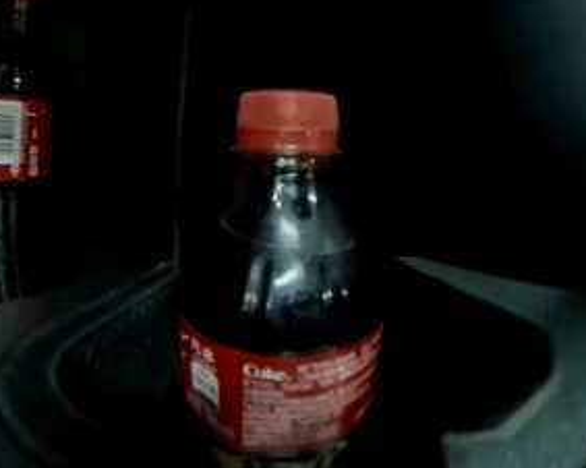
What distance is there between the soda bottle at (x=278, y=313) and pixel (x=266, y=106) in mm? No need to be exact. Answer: My estimate is 54 mm.
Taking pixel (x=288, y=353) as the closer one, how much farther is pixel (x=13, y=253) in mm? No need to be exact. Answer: Pixel (x=13, y=253) sits 81 mm further back.
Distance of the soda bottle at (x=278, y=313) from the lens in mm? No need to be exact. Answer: Roughly 81 mm.
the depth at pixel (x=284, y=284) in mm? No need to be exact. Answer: Estimated at 82 mm.
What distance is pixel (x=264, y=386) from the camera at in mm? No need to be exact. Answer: Depth: 83 mm.
